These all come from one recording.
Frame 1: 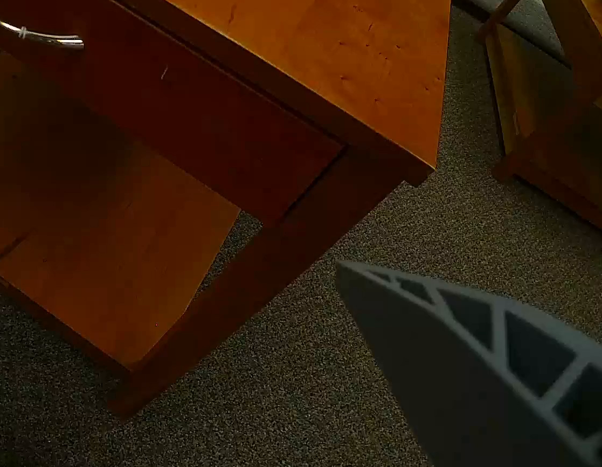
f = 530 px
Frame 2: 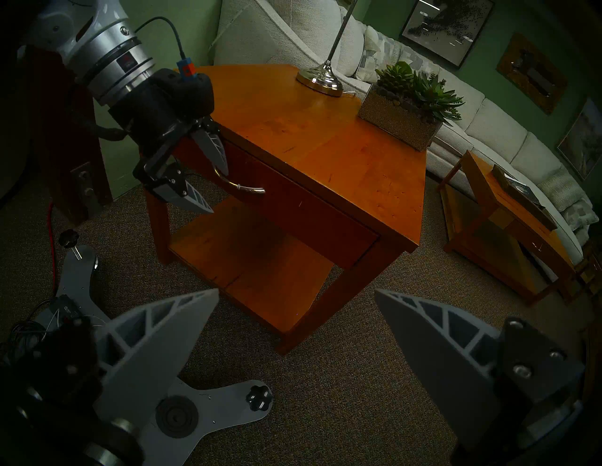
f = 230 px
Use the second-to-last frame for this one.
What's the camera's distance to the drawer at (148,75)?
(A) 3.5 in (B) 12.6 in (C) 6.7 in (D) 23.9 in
(B)
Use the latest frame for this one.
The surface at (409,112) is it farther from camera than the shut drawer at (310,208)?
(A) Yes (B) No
(A)
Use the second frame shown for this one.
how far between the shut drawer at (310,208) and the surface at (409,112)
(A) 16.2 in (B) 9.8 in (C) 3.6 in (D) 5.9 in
(A)
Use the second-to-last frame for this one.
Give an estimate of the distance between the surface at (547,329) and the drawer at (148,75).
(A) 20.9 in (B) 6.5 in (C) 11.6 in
(C)
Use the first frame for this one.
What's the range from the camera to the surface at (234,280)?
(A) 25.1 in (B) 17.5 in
(B)
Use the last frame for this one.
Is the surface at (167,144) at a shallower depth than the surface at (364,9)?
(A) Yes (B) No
(A)
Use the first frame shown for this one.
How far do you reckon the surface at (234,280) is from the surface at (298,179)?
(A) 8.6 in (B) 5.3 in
(B)
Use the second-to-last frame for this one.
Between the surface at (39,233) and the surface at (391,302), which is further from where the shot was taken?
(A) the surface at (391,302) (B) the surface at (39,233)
(B)
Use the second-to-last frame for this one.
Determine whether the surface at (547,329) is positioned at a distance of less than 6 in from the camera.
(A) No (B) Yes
(B)
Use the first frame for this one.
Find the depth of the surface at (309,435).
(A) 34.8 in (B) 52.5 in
(A)
